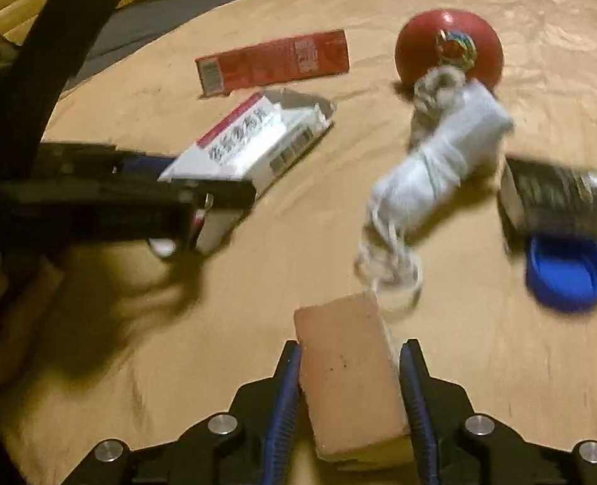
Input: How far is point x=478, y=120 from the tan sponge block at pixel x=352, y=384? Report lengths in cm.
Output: 12.3 centimeters
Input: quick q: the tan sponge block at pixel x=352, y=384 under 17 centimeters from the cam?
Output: yes
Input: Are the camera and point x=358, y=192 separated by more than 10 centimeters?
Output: yes
